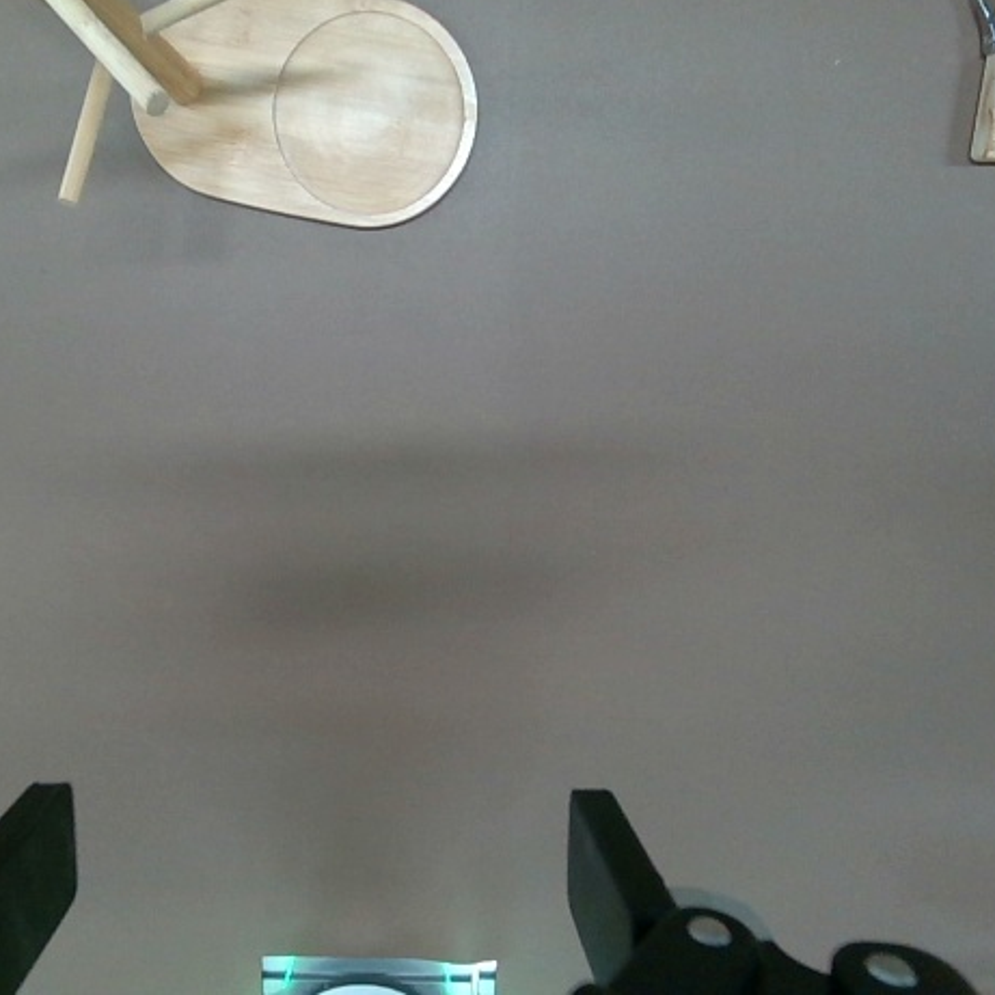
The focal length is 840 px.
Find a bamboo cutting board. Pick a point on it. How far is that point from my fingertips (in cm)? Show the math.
Where the fingertips would meet: at (325, 802), depth: about 16.4 cm
Bamboo cutting board: at (335, 115), depth: about 52.1 cm
Forward = object depth - fingertip depth = 52.1 - 16.4 = 35.7 cm
Right of the fingertips: about -1.6 cm
Down from the fingertips: about -29.4 cm
Distance = sqrt(forward^2 + right^2 + down^2) = sqrt(35.7^2 + (-1.6)^2 + (-29.4)^2) = 46.3 cm
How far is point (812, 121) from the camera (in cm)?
52.0
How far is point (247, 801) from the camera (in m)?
0.655
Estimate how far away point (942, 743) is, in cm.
62.8
